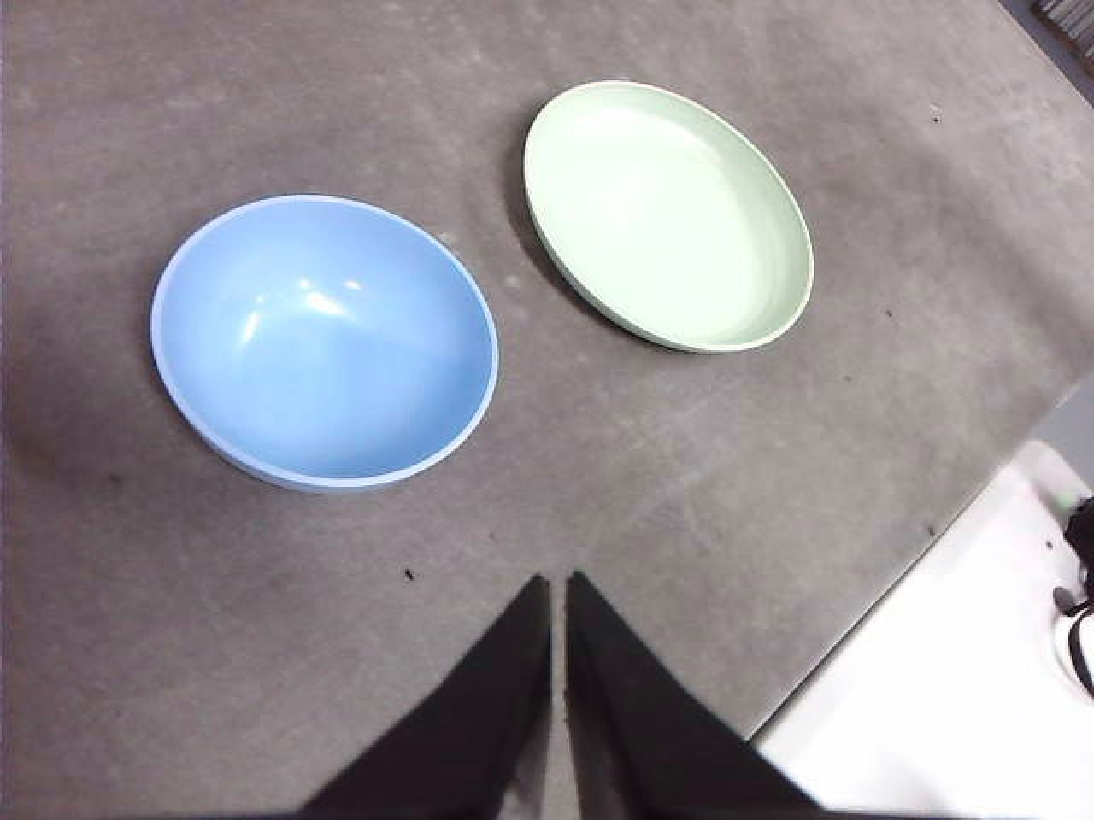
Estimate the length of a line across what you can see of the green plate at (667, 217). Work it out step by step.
Actual size ≈ 19.8 cm
Opposite edges: (551, 102), (780, 331)
Size in the image = √((780 − 551)² + (331 − 102)²) = 324 px
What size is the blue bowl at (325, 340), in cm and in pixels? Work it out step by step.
Actual size ≈ 13.6 cm
Opposite edges: (152, 343), (496, 343)
Size in the image = 496 − 152 = 344 px
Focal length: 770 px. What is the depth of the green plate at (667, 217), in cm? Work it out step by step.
Distance = focal length × actual size ÷ size in the image = 770 × 19.8 ÷ 324 = 47.1 cm
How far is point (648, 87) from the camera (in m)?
0.518
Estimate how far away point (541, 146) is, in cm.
46.3
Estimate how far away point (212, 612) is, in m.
0.306
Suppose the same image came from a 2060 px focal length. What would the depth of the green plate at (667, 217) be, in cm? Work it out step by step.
Distance = focal length × actual size ÷ size in the image = 2060 × 19.8 ÷ 324 = 125.9 cm
